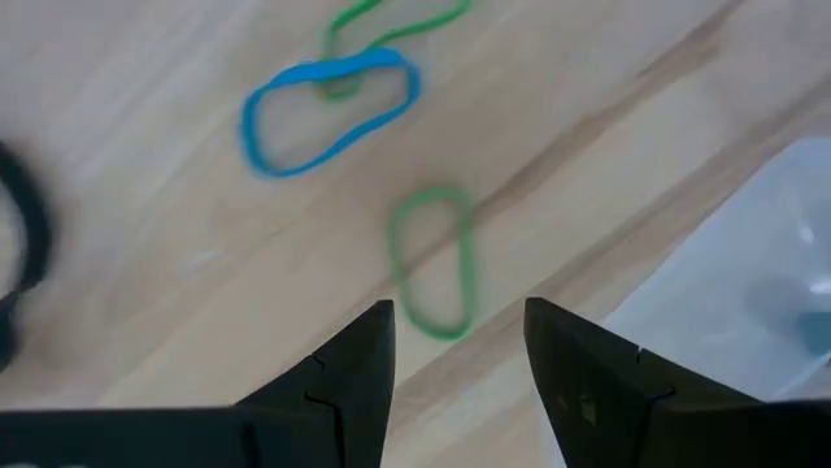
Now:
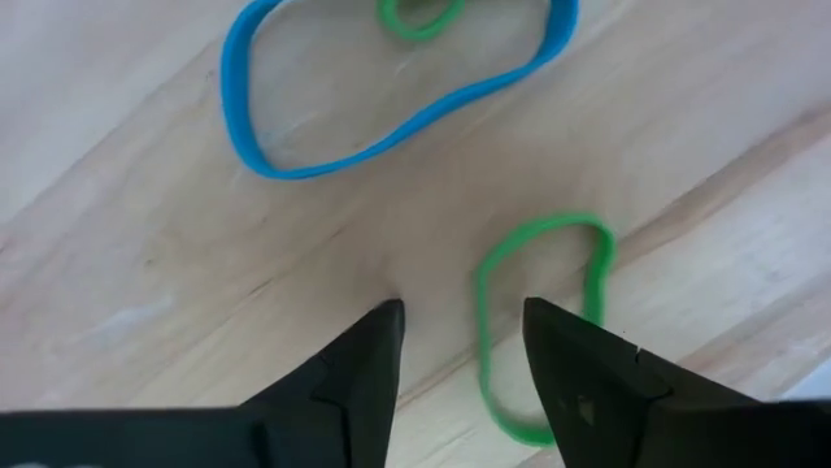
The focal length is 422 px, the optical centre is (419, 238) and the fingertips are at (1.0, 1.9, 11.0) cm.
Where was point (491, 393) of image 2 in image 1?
[412, 307]
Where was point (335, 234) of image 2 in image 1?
[310, 205]
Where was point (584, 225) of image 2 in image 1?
[450, 198]
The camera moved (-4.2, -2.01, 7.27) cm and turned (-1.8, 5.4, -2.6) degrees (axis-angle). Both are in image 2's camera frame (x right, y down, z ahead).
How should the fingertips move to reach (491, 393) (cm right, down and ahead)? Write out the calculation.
Same point in image 1: (412, 307)
Lens distortion: small
Corrected for the turn = (412, 307) rotated by (1.8, -5.4, 2.6) degrees = (369, 293)
Parallax in x = 369 - 491 = -122 px
Pixels from centre = 369 - 419 = -50 px
Depth = (focal length * move right - pixels from centre * move ahead) / parallax = (422 * (-4.2) - (-50) * 7.27) / (-122) = (-1772.4 - (-363.5)) / (-122) = -1408.9 / (-122) = 11.5 cm
Right of the camera = (x - centre x) * depth / focal length = (491 - 419) * 11.5 / 422 = 2.0 cm
Down from the camera = (y - centre y) * depth / focal length = (393 - 238) * 11.5 / 422 = 4.2 cm
Offset = (right, down, depth) - fingertips = (2.0, 4.2, 11.5) - (1.0, 1.9, 11.0) = (1.0, 2.3, 0.5) cm
Is that point where the fingertips would close? no
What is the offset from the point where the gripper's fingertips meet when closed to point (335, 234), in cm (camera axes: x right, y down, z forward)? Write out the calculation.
Same point in image 1: (310, 205)
Lens distortion: small
Corrected for the turn = (310, 205) rotated by (1.8, -5.4, 2.6) degrees = (268, 184)
Parallax in x = 268 - 335 = -67 px
Pixels from centre = 268 - 419 = -151 px
Depth = (focal length * move right - pixels from centre * move ahead) / parallax = (422 * (-4.2) - (-151) * 7.27) / (-67) = (-1772.4 - (-1097.77)) / (-67) = -674.63 / (-67) = 10.1 cm
Right of the camera = (x - centre x) * depth / focal length = (335 - 419) * 10.1 / 422 = -2.0 cm
Down from the camera = (y - centre y) * depth / focal length = (234 - 238) * 10.1 / 422 = -0.1 cm
Offset = (right, down, depth) - fingertips = (-2.0, -0.1, 10.1) - (1.0, 1.9, 11.0) = (-3.0, -2.0, -0.9) cm
Is that point where the fingertips would close? no
